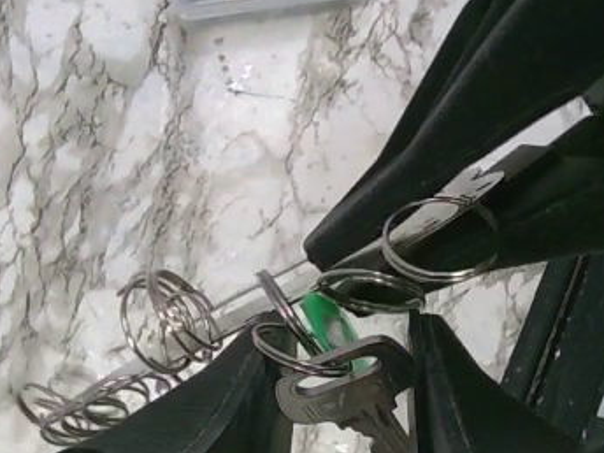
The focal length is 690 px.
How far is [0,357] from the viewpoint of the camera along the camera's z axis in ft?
1.408

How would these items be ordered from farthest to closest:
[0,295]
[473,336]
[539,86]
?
[473,336]
[0,295]
[539,86]

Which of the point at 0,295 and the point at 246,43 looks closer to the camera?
the point at 0,295

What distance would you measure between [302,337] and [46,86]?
14.54 inches

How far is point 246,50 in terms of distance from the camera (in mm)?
469

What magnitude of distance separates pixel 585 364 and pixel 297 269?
22.1 cm

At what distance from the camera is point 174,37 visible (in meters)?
0.463

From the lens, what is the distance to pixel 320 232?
15.7cm

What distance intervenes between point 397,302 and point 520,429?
2.75 inches

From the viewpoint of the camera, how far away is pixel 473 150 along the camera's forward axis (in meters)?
0.126

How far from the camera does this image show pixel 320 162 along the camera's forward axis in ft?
1.533

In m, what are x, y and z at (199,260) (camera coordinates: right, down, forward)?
(-0.064, 0.022, 0.450)

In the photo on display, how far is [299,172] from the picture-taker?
465 mm

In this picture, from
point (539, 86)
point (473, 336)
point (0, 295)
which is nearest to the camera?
point (539, 86)

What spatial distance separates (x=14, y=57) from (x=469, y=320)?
33.9cm

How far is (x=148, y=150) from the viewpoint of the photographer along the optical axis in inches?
17.85

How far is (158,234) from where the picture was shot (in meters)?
0.449

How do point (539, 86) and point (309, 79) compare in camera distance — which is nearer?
point (539, 86)

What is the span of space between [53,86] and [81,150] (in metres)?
0.043

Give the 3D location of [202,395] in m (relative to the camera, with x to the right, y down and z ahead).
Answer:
(-0.013, 0.023, 0.097)

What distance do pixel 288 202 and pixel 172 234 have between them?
0.077 meters

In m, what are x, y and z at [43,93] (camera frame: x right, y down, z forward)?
(-0.159, -0.082, 0.448)
